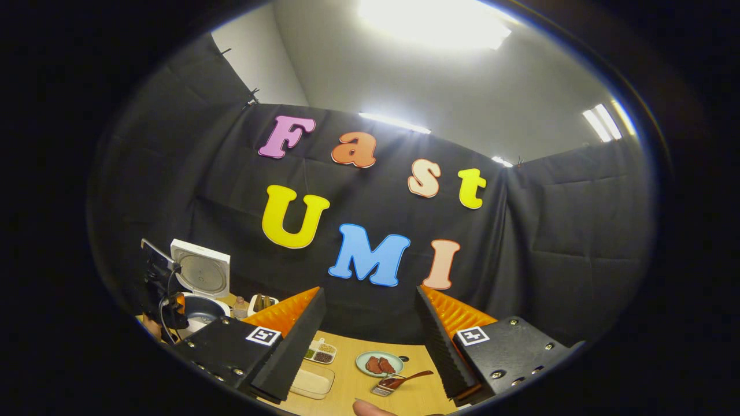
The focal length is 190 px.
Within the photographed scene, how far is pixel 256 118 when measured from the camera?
0.861 meters

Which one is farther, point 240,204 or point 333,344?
point 240,204

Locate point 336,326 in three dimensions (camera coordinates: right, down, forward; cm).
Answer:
(-17.8, 65.5, 76.2)

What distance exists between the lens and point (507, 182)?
3.134 feet

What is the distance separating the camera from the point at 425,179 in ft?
3.100

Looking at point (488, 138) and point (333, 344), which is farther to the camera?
point (488, 138)

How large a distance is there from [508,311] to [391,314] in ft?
1.992

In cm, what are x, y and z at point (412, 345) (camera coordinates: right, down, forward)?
(21.5, 80.3, 71.8)

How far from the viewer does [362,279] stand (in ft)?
2.691

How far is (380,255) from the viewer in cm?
85.0

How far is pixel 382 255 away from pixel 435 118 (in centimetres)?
261.4

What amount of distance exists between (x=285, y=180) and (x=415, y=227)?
69.4cm

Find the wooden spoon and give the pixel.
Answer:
(420, 375)

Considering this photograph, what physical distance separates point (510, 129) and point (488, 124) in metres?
0.383

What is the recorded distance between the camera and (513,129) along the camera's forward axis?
186.7 cm

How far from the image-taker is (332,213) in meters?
0.848

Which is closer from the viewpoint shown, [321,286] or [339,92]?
[321,286]

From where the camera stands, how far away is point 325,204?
839 millimetres
